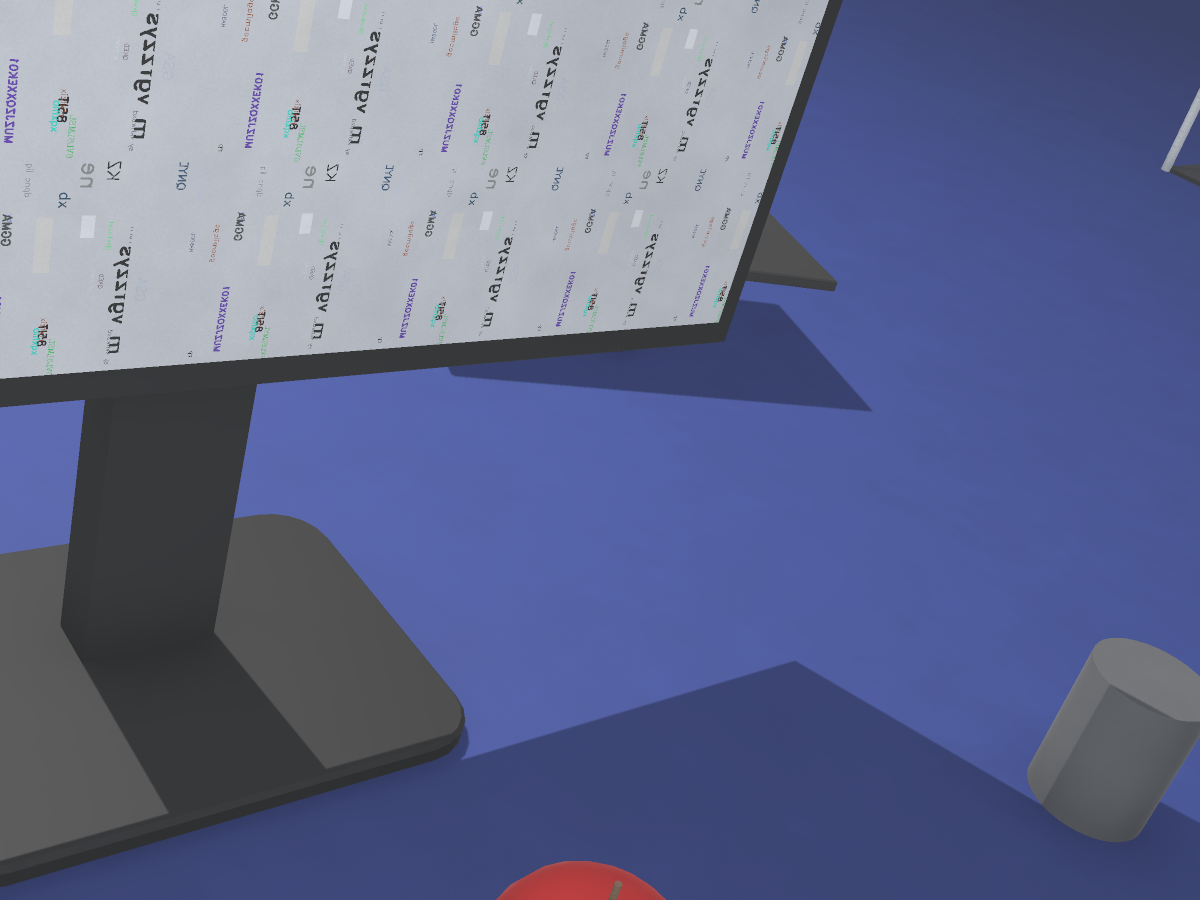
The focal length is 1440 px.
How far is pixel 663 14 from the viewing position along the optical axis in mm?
551

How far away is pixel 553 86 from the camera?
538mm

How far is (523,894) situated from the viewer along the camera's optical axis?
0.459 meters

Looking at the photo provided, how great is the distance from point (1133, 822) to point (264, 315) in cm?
44.9

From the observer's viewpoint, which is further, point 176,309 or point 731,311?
point 731,311

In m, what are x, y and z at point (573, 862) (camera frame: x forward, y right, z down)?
(0.475, -0.009, 0.136)

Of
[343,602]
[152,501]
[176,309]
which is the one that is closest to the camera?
[176,309]

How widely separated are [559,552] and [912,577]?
0.215 metres

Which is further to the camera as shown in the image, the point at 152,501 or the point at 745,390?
the point at 745,390

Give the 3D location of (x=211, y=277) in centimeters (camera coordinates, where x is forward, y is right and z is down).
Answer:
(49.5, -13.4, -5.9)

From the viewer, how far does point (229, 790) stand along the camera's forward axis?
1.745 ft

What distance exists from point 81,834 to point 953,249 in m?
1.080

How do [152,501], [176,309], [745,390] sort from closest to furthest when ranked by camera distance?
1. [176,309]
2. [152,501]
3. [745,390]

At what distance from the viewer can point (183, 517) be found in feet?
1.831

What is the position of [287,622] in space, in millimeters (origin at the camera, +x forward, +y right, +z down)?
(623, -136, 75)

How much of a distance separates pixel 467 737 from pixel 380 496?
18.0 centimetres

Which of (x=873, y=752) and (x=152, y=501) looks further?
(x=873, y=752)

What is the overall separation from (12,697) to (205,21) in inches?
10.47

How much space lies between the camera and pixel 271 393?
2.646 feet

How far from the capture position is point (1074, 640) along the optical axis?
2.660 ft

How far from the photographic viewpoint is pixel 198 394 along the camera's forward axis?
53.1 centimetres

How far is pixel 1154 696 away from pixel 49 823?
1.507 ft

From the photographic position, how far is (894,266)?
1.293m
